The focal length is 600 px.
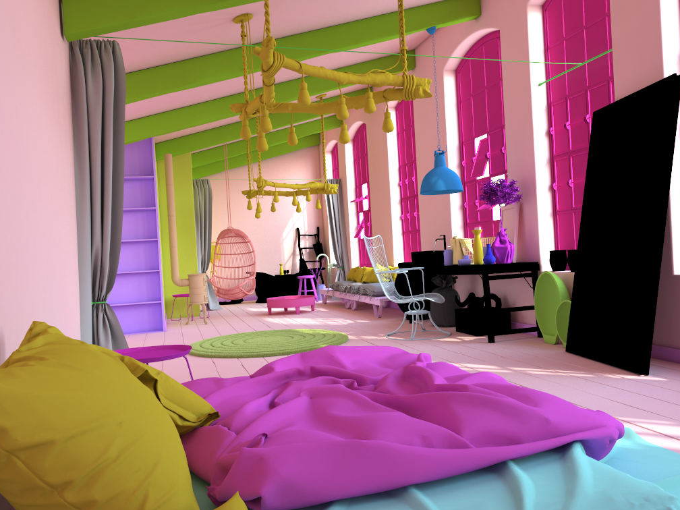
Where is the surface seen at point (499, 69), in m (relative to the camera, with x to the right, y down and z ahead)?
(1.97, -2.30, 7.42)

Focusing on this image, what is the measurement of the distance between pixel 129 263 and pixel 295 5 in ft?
16.4

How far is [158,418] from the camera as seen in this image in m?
1.82

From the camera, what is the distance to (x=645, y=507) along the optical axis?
1.85 m

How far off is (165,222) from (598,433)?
988cm

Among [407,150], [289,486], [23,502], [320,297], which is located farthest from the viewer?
[320,297]

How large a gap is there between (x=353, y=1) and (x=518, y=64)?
196cm

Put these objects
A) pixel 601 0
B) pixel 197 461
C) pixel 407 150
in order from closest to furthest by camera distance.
pixel 197 461 < pixel 601 0 < pixel 407 150

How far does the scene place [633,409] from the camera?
139 inches

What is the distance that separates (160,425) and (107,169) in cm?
318

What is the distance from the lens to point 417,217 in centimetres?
1008

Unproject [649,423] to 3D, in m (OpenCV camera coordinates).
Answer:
(1.68, 0.92, 3.24)

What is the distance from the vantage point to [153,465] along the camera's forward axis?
1.64 m

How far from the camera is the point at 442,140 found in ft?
28.1

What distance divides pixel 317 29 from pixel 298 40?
267 mm

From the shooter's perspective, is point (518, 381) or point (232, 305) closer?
point (518, 381)

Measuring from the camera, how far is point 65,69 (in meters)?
4.33

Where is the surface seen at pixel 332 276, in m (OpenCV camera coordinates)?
(-0.17, 0.54, 14.71)

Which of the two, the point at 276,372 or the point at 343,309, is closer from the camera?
the point at 276,372

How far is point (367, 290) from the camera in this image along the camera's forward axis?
385 inches

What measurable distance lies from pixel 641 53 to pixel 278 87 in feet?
16.7

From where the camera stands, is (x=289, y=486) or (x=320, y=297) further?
(x=320, y=297)

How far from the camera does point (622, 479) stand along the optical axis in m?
1.98
